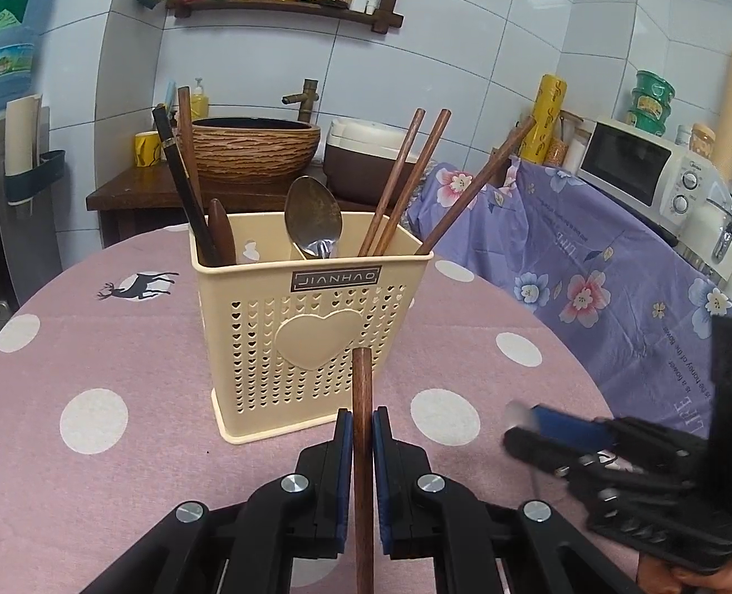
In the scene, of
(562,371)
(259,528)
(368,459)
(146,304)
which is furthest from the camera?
(562,371)

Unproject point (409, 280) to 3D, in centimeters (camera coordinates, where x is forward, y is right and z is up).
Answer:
(21.0, 2.7, 1.0)

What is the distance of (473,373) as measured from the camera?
359 mm

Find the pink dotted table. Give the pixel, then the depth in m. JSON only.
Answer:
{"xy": [84, 381], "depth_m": 0.227}

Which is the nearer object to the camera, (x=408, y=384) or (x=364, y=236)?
(x=364, y=236)

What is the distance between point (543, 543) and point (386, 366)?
0.292 meters

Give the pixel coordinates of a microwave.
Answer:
(646, 175)

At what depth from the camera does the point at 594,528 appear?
0.090 metres

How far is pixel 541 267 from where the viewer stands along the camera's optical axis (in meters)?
0.930

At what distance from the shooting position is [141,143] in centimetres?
77.9

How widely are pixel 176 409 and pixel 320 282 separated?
0.572 ft

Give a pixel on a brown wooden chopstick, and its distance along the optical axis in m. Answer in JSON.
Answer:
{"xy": [363, 492], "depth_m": 0.104}

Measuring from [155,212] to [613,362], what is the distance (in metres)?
1.155

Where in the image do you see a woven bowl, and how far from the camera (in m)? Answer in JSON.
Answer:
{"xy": [256, 147], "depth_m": 0.689}

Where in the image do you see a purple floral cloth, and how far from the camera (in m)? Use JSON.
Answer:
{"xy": [613, 275], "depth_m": 0.670}

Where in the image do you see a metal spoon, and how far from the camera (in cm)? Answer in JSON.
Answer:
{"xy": [315, 219], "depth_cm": 22.0}

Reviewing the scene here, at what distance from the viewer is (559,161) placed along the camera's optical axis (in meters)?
0.998

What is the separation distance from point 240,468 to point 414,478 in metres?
0.186

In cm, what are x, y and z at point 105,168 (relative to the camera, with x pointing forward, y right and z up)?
(66.3, -68.3, 36.3)

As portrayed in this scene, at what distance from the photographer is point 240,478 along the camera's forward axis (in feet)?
0.673

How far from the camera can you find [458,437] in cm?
27.9

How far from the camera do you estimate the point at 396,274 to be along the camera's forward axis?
201mm

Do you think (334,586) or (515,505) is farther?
(515,505)
